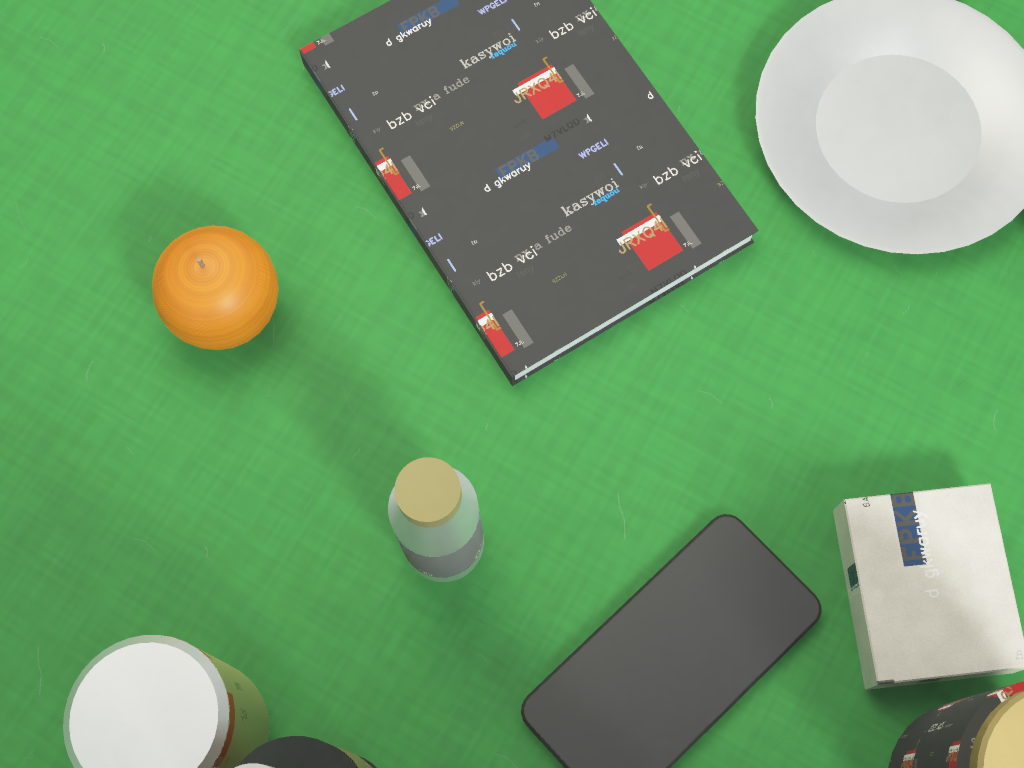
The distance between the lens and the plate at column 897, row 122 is 0.824m.
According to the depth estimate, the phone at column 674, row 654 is 0.730m from the camera.
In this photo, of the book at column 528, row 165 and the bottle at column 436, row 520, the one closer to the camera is the bottle.
